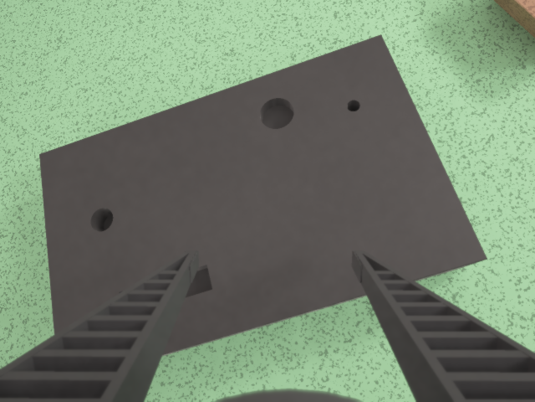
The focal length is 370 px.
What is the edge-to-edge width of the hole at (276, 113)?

2.0cm

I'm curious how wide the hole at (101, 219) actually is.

1.4cm

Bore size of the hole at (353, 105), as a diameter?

0.7cm

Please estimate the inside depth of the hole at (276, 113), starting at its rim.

0.8cm

